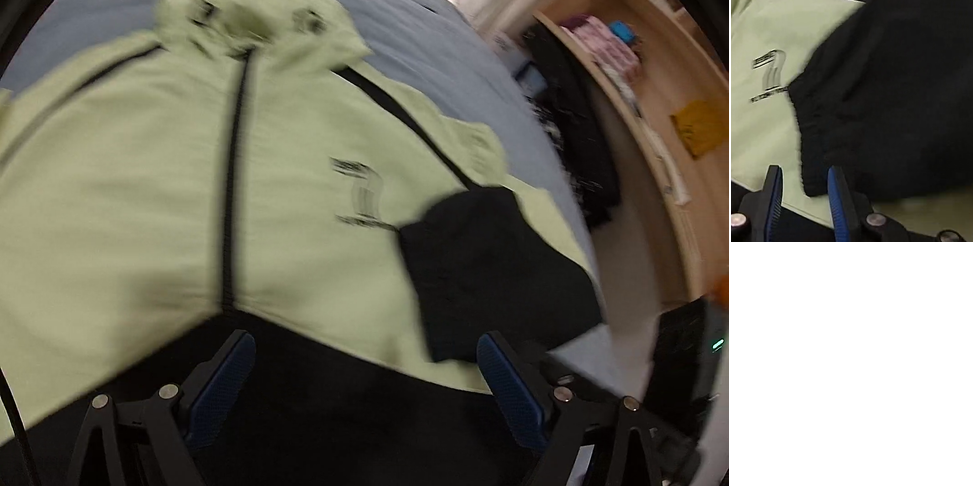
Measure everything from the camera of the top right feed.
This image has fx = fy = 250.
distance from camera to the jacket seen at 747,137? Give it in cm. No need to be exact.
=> 23 cm
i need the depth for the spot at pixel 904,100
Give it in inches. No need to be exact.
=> 6 in
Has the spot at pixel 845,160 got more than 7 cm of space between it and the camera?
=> Yes
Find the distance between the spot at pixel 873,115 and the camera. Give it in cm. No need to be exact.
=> 17 cm
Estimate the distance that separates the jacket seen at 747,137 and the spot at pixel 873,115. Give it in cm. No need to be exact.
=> 13 cm
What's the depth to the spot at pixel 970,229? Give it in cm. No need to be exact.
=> 13 cm
